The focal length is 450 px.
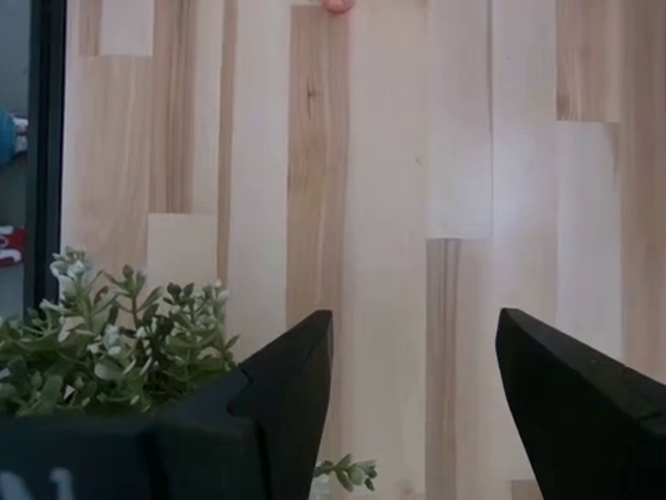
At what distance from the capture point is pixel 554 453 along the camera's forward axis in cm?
7.7

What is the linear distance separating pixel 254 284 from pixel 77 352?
0.489 ft

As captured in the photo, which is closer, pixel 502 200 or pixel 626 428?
pixel 626 428

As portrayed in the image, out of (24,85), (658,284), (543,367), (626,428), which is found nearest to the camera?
(626,428)

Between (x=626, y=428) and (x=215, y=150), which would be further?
(x=215, y=150)

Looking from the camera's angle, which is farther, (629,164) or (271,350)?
(629,164)

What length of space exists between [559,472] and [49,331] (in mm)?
148

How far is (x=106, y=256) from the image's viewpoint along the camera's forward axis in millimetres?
297

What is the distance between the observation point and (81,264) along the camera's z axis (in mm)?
155

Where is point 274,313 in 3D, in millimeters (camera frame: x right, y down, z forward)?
(-37, 40, 291)

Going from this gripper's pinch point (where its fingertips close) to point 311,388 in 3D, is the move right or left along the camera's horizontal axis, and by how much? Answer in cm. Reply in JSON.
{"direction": "left", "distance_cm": 2.5}

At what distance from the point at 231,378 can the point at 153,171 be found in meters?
0.256

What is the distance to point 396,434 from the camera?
28.5cm

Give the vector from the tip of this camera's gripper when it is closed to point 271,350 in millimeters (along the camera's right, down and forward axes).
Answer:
(-31, -1, -26)

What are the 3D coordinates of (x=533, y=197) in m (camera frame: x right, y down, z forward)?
(0.133, -0.035, 0.286)

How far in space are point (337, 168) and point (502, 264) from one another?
12.5cm

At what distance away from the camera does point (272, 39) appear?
0.975 feet

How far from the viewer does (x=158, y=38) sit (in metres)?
0.300

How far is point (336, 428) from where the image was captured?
0.287 meters

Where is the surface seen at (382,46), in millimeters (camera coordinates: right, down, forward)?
(33, -134, 294)

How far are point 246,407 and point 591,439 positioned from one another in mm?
53

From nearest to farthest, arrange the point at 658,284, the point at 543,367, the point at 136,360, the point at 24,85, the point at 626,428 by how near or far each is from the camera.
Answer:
the point at 626,428 → the point at 543,367 → the point at 136,360 → the point at 658,284 → the point at 24,85

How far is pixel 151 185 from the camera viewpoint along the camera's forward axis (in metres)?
0.297

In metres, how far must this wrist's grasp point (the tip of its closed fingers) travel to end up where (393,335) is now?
0.184

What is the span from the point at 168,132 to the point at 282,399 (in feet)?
0.874

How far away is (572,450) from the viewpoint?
0.071 m

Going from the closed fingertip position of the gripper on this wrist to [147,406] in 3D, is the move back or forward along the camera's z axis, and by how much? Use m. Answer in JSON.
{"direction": "forward", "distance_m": 0.040}
